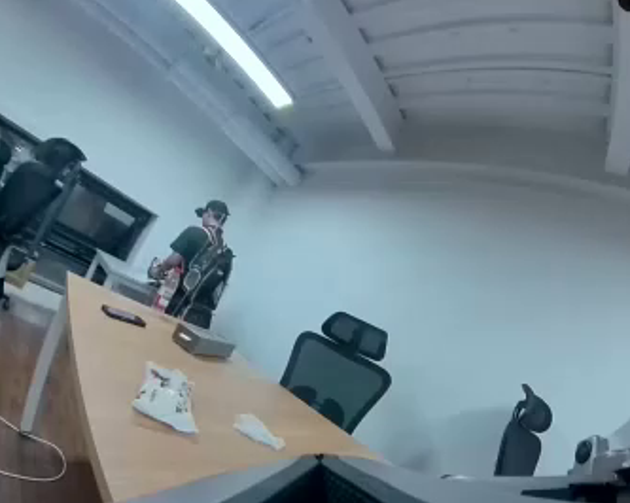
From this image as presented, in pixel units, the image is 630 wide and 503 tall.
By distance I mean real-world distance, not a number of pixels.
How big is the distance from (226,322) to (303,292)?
95.0 cm

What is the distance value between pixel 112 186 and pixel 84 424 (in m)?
3.03

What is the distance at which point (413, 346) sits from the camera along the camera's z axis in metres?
1.67

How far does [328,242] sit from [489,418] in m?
1.83

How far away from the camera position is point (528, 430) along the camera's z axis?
0.90 m

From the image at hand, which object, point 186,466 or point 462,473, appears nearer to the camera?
point 186,466

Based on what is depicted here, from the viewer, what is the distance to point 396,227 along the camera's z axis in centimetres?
224.0

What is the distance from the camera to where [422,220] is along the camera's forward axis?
214.5 centimetres

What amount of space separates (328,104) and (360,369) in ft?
8.50

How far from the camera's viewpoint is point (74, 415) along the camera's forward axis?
3.498 ft

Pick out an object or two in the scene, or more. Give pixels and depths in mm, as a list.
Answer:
- pack [163,396]: 404 mm

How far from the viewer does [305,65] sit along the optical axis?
2.53 meters

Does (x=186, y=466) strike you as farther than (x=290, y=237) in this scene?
No

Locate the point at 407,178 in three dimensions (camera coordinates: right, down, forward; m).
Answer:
(0.791, -0.646, 2.455)

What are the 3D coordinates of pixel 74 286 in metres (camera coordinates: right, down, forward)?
(-0.840, 0.081, 0.827)

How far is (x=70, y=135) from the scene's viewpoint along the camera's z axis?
2229 mm

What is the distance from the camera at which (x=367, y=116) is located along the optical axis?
2.29 meters
